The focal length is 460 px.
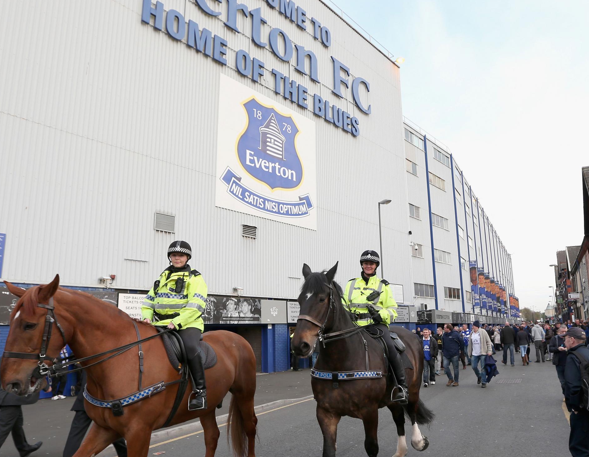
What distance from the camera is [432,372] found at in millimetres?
16507

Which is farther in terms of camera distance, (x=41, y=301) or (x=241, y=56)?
(x=241, y=56)

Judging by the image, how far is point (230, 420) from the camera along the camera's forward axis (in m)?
5.91

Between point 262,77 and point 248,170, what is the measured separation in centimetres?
544

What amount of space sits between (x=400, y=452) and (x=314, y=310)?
3.00 meters

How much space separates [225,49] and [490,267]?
6561 cm

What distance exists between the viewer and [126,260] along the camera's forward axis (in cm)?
1648

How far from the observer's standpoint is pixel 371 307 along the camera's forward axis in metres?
6.02

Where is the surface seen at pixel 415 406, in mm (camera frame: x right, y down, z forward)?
(1789, 2633, 6857)

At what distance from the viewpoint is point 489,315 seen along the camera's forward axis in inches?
2459

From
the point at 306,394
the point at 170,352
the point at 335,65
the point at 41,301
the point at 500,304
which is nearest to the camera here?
the point at 41,301

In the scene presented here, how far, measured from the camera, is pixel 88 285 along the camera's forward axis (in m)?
15.2

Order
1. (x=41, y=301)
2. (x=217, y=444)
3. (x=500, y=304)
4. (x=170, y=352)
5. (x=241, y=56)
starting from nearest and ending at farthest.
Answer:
1. (x=41, y=301)
2. (x=170, y=352)
3. (x=217, y=444)
4. (x=241, y=56)
5. (x=500, y=304)

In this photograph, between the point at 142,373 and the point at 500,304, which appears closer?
the point at 142,373

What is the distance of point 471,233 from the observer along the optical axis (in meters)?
58.2

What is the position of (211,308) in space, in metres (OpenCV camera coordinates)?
(-3.44, 3.35, 19.11)

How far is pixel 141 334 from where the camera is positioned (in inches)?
182

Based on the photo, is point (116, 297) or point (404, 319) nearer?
point (116, 297)

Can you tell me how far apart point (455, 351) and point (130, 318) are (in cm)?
1318

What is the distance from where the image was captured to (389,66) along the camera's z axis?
36.3 metres

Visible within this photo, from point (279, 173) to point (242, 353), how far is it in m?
17.8

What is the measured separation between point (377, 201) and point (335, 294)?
85.8 ft

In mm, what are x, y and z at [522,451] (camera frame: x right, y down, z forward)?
(3404, 3346, 6978)
